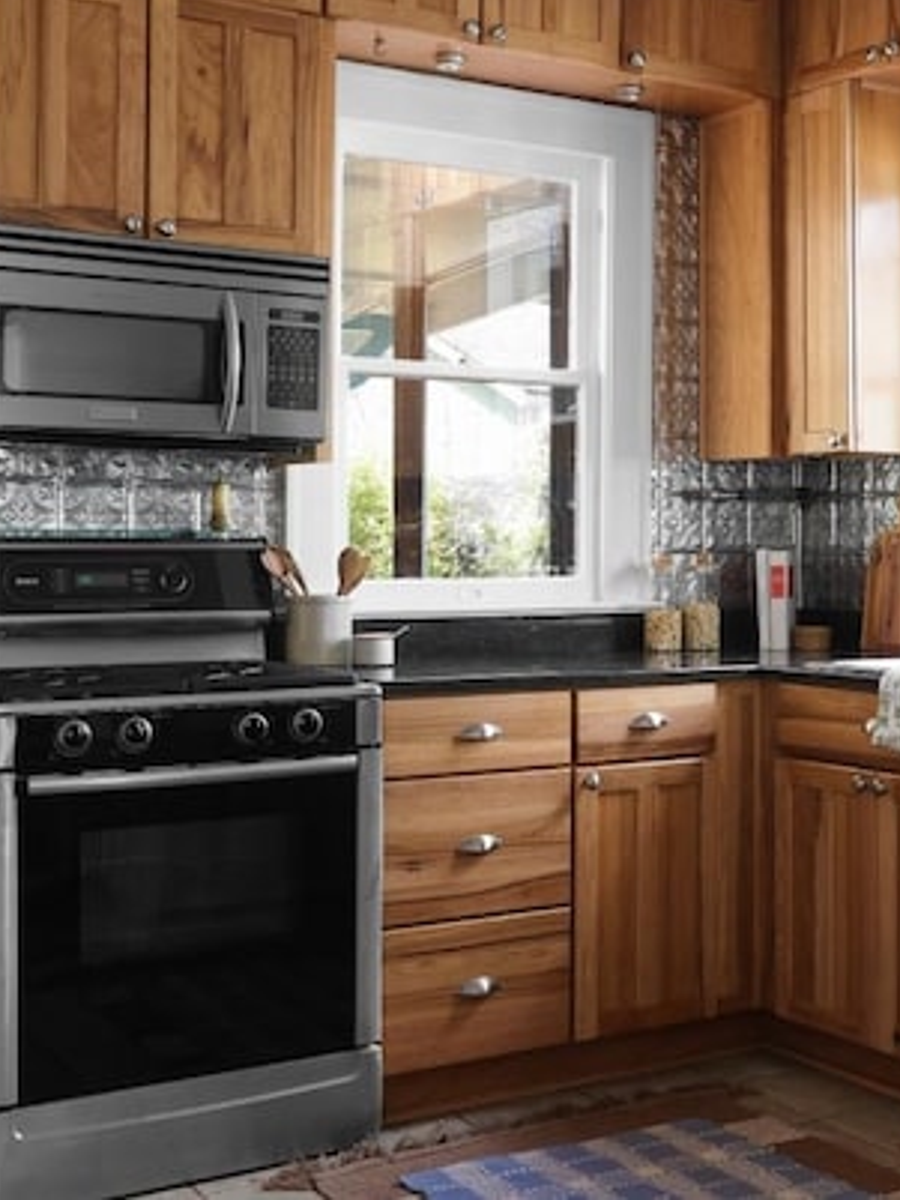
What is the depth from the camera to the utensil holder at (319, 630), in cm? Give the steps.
Edges: (319, 594), (319, 667)
True size across the view ~ 15.3 cm
Apparent size = 667 - 594 = 73 px
Focal length ~ 1830 px
Distance = focal length * true size / apparent size = 1830 * 15.3 / 73 = 383.5 cm
